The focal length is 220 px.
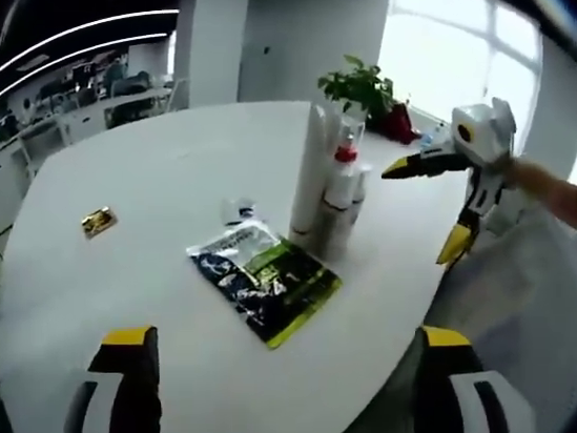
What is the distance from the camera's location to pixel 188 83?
2.161 meters

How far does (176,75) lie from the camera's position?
2272 mm

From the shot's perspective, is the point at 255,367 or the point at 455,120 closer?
the point at 255,367

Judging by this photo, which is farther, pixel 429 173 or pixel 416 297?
pixel 429 173

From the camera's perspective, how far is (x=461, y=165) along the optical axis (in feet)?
0.723

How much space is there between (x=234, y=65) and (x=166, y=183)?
9.333 ft

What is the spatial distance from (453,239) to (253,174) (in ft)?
1.206

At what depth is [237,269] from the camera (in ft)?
0.820

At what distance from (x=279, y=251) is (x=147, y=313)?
17.7 centimetres

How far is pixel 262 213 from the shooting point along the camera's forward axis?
1.130 ft

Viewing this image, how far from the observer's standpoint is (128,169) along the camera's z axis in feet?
1.376

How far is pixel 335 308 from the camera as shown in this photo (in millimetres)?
227

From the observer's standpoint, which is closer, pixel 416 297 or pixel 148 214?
pixel 416 297

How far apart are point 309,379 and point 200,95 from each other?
2.998m

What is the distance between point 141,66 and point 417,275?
5.598 m

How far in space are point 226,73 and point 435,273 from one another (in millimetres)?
3075

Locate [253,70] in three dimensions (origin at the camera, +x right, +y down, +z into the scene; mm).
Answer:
(-537, -2328, 2973)

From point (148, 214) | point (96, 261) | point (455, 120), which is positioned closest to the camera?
point (455, 120)

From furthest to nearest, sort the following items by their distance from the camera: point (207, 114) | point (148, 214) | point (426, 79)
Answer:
point (426, 79) → point (207, 114) → point (148, 214)

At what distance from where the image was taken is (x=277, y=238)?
11.89 inches

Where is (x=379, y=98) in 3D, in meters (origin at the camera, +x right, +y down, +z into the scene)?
(0.397, -0.520, 0.816)

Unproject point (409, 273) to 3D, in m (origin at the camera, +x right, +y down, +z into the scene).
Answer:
(0.175, 0.080, 0.280)

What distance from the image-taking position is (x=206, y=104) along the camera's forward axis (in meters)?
2.498
